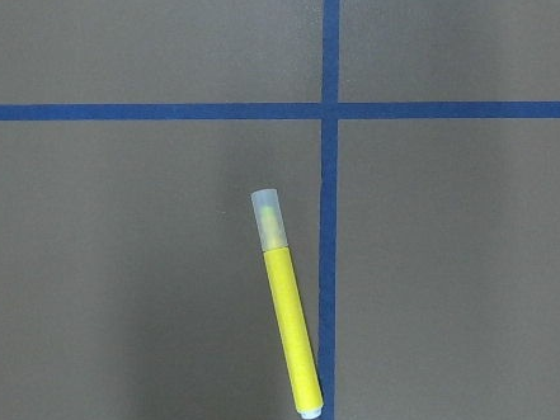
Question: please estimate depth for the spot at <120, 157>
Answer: about 36.9cm

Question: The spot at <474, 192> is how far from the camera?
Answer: about 34.4cm

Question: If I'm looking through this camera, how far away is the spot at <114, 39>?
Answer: about 37.6cm

